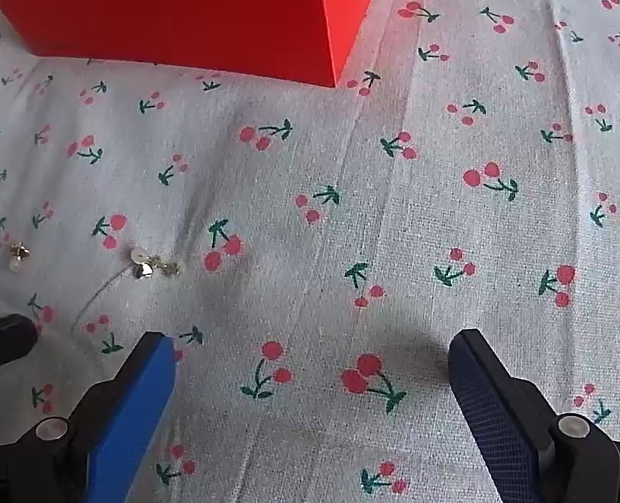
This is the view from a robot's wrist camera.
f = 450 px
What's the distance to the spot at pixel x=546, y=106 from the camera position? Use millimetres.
147 mm
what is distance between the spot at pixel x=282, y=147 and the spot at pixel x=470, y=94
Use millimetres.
73 mm
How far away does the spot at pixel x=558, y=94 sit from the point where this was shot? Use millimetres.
147 mm
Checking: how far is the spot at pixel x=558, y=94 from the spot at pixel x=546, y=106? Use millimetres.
9 mm
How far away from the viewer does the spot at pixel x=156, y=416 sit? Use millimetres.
102 mm
